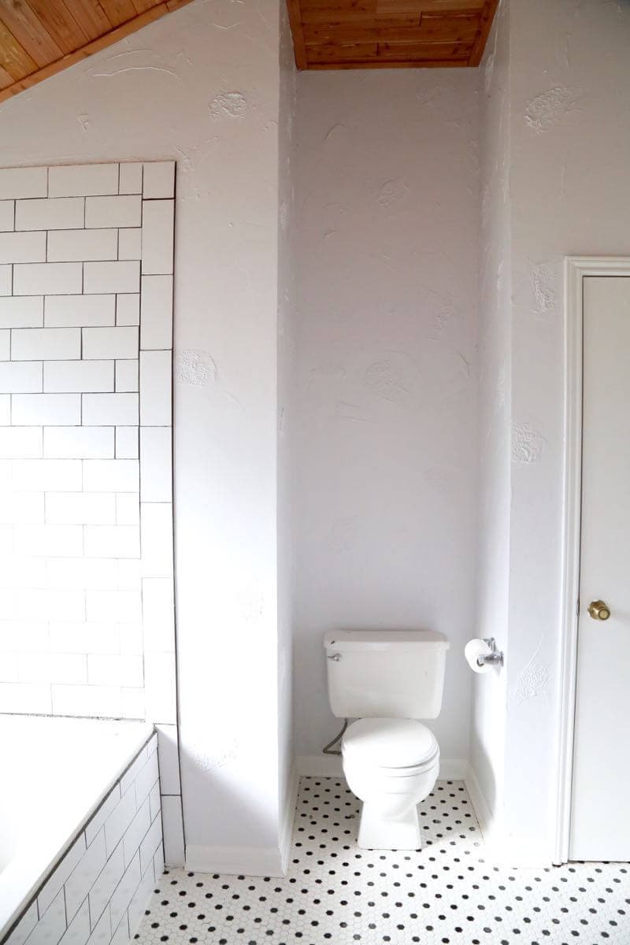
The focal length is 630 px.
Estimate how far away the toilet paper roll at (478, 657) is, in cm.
211.9
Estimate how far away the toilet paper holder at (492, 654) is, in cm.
209.9
